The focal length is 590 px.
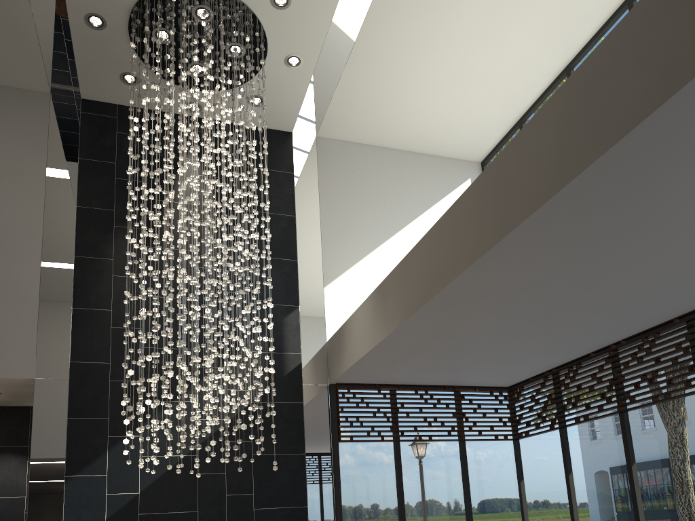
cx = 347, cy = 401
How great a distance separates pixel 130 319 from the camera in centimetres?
599

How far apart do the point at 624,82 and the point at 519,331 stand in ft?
8.71

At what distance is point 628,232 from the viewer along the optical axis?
10.8ft

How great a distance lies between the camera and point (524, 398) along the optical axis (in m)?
6.81

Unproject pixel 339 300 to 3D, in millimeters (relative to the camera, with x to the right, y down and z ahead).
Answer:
(-90, -1162, 6784)

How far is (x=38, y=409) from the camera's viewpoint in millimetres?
5544

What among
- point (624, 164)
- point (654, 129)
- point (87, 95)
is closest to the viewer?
point (654, 129)

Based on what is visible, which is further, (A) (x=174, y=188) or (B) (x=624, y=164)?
(A) (x=174, y=188)

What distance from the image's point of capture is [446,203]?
7.56m

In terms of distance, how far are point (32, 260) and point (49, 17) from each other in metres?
2.19

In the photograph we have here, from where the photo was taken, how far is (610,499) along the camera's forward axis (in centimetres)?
562

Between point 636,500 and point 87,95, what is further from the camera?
point 87,95

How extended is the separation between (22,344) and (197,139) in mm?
2591

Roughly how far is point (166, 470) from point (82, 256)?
235 centimetres

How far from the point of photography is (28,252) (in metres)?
5.82

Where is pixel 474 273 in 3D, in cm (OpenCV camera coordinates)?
(81, -82, 374)

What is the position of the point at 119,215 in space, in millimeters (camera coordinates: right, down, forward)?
(-2407, -1963, 6186)

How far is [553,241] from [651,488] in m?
2.88

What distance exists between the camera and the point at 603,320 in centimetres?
483

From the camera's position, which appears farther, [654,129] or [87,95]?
[87,95]

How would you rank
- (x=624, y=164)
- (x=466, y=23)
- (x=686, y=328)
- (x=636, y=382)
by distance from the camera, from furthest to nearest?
(x=466, y=23) > (x=636, y=382) > (x=686, y=328) > (x=624, y=164)

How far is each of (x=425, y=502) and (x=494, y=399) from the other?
5.00 feet

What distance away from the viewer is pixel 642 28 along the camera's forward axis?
2369 millimetres
